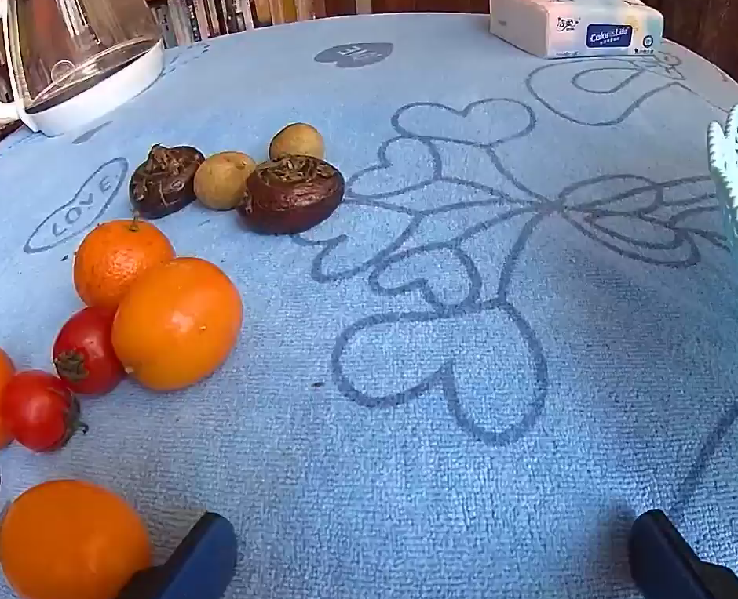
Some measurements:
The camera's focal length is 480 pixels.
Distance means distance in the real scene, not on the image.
straight-line distance pixel <306, 399> to pixel <710, 535> = 12cm
front-most of pixel <668, 36>, pixel <34, 513> = pixel <34, 513>
pixel <154, 295>–pixel <668, 36> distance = 118cm
depth order pixel <116, 212> vs pixel <306, 399> - farther = pixel <116, 212>
distance camera to pixel <710, 535> = 9cm
depth of pixel <644, 62> = 32cm
